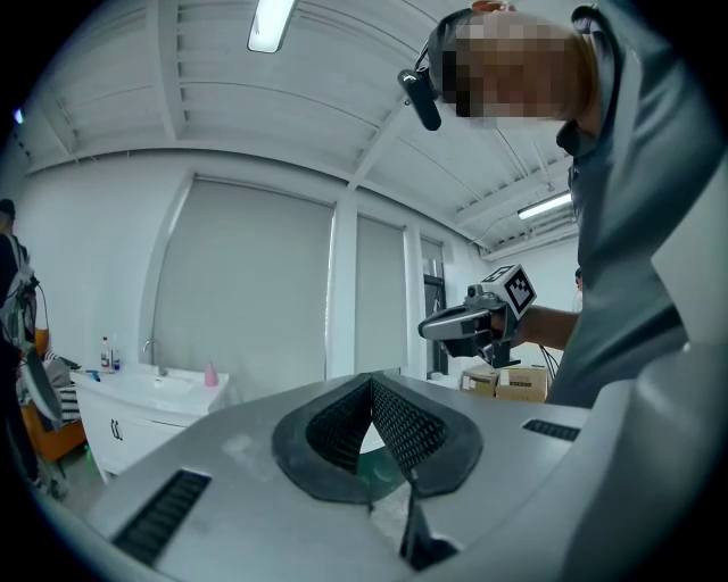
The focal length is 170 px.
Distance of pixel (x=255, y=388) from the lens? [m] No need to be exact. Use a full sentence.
Along the camera's viewing axis, pixel (x=255, y=388) is 1.2 m out.
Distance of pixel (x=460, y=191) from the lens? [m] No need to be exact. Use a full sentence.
Along the camera's viewing axis, pixel (x=460, y=191) is 1.9 m out.
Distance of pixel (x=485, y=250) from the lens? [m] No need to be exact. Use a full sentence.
Along the camera's viewing axis, pixel (x=485, y=250) is 3.0 m out.
